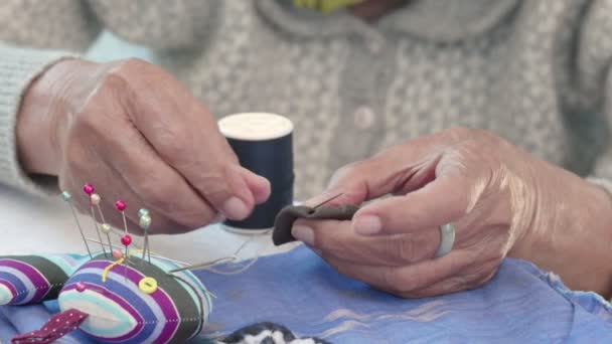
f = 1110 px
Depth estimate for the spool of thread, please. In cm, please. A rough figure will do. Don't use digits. Fifty-nine centimetres
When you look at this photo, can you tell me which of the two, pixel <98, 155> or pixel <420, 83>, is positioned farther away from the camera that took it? Pixel <420, 83>
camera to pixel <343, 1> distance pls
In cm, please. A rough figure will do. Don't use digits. Seventy-four centimetres
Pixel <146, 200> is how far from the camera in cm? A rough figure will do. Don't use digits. Fifty-three centimetres
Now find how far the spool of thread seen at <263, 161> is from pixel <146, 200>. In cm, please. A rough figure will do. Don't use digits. Eight centimetres
